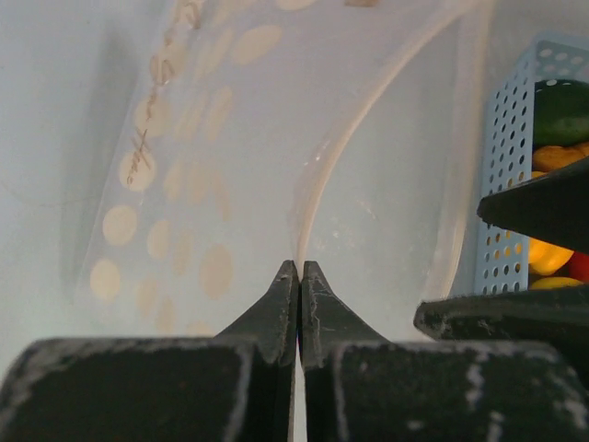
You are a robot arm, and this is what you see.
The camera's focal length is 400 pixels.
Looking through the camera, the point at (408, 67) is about 40.1 cm away.
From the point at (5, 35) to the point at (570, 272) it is 55.1 cm.
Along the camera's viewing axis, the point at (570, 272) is 33.6 cm out.
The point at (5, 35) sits 36.8 cm from the camera.
